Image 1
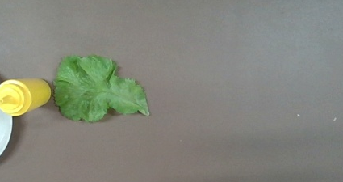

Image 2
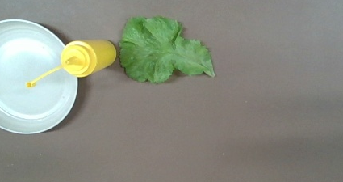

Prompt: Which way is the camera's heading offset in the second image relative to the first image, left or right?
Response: left

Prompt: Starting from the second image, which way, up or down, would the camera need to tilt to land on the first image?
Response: up

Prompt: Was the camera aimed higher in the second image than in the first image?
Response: no

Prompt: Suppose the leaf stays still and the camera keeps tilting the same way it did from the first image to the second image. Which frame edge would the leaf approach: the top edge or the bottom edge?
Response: the top edge

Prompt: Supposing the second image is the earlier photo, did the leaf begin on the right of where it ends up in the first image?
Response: yes

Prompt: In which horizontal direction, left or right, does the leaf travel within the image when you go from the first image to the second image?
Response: right

